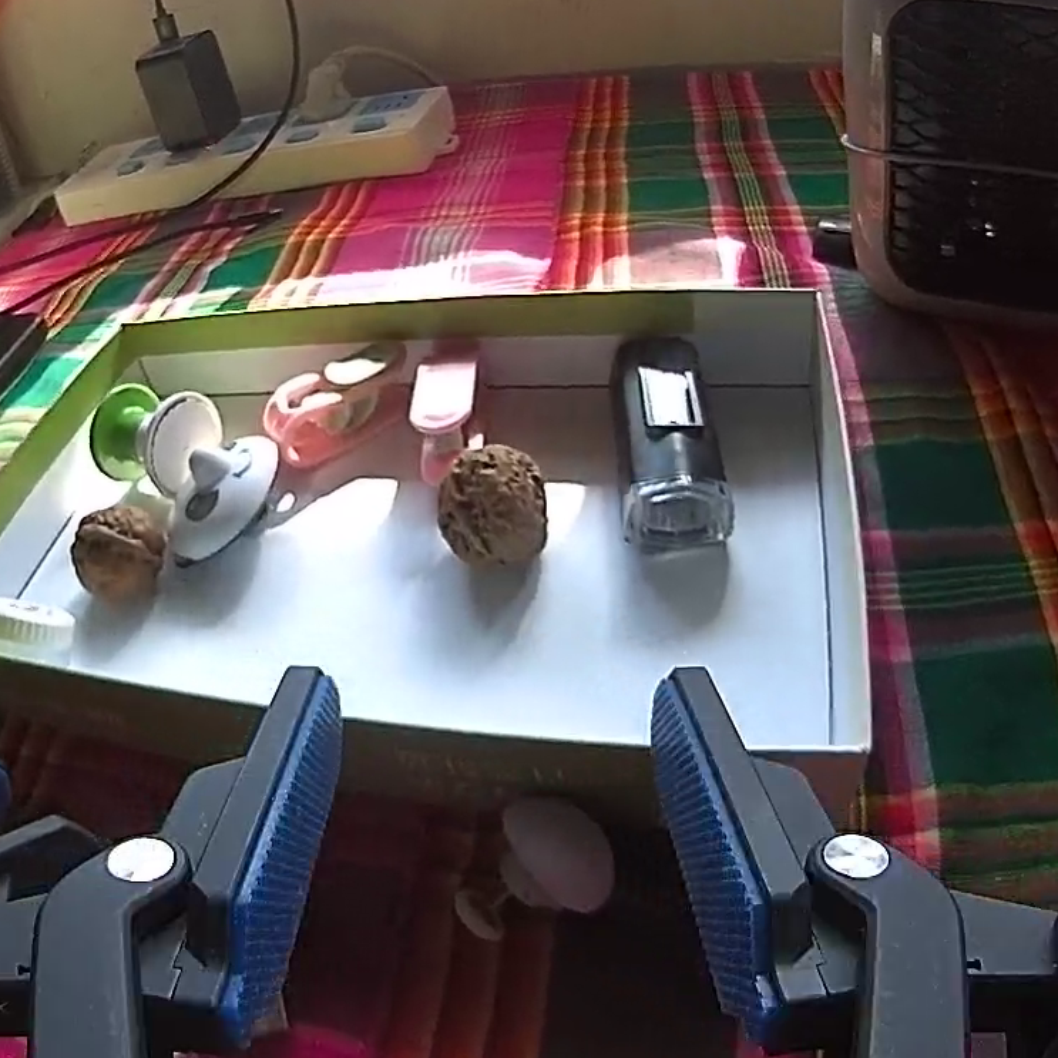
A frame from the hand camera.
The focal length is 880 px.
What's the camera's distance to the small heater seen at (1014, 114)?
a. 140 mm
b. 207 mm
b
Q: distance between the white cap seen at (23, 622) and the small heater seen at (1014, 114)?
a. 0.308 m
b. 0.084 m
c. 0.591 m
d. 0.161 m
a
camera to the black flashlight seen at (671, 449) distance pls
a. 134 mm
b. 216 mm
b
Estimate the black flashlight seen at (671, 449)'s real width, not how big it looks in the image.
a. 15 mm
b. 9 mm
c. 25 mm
c
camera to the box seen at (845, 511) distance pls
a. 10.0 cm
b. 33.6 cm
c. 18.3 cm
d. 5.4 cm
c
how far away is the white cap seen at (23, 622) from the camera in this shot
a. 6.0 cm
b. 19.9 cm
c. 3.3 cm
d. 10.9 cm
b
